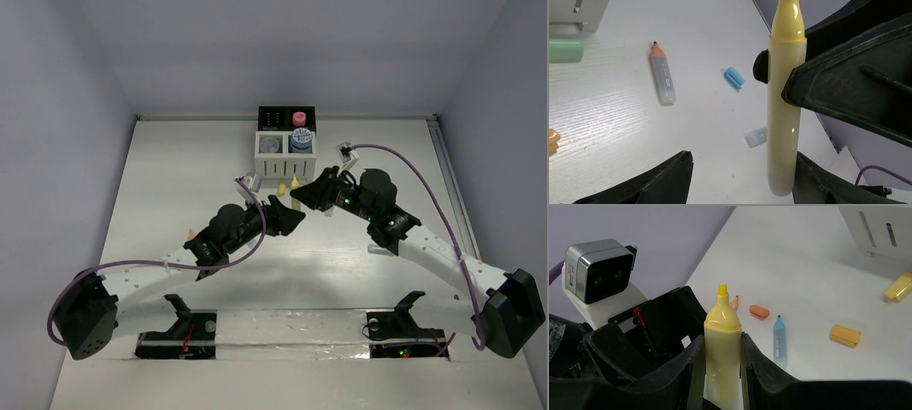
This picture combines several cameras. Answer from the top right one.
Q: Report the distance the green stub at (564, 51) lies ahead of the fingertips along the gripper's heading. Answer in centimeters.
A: Looks like 16.1 cm.
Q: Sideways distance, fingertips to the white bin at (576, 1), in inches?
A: For the white bin at (576, 1): 7.2 in left.
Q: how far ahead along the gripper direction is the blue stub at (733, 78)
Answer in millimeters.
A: The blue stub at (733, 78): 290 mm.
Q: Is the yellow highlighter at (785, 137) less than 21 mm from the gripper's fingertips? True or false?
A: False.
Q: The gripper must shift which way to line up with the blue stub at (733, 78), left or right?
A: Left, that's it.
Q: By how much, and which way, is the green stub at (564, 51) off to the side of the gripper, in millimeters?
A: Approximately 205 mm left.
